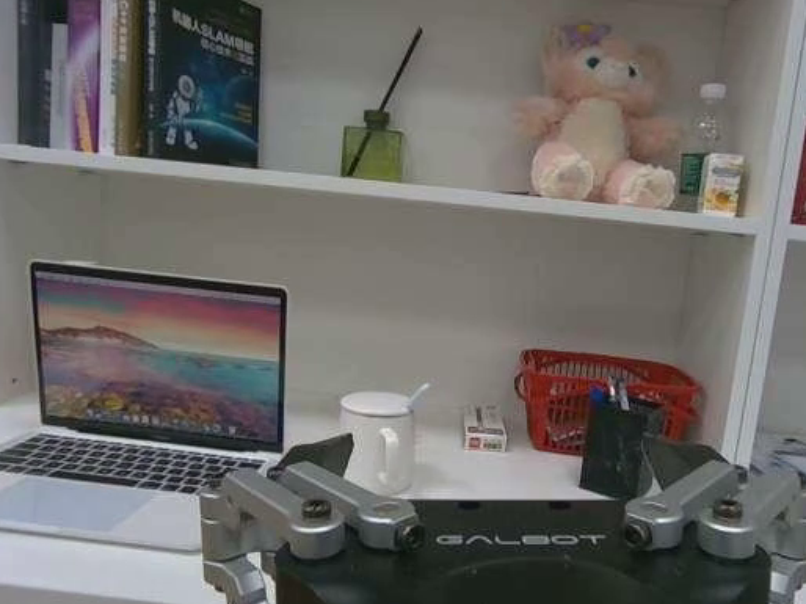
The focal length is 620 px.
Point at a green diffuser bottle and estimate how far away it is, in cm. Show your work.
Position in the image: (373, 143)
Endpoints: (344, 142), (402, 147)
Size in pixels = √((402 - 344)² + (147 - 142)²) = 58 px
Real size ≈ 8.9 cm
Distance = focal length × real size / size in pixels = 620 × 8.9 / 58 = 95.1 cm
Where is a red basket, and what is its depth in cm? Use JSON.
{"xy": [555, 380], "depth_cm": 82.3}
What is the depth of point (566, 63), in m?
0.868
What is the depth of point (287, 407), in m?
0.938
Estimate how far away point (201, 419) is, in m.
0.717
